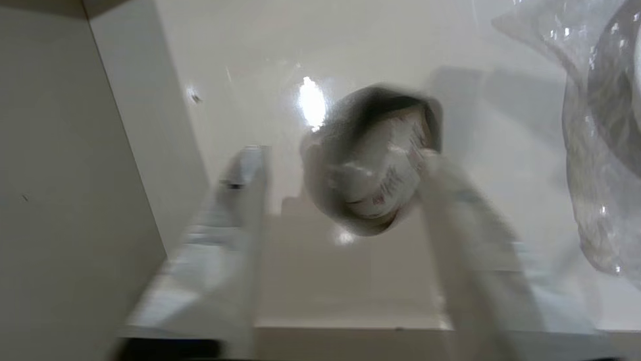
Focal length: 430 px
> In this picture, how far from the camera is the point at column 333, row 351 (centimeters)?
Around 27.1 cm.
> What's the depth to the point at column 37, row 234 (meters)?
0.249 m or so.
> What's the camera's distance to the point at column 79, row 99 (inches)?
11.4 in.
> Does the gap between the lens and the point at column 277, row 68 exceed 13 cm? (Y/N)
Y
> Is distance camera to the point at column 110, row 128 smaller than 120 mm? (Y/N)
N
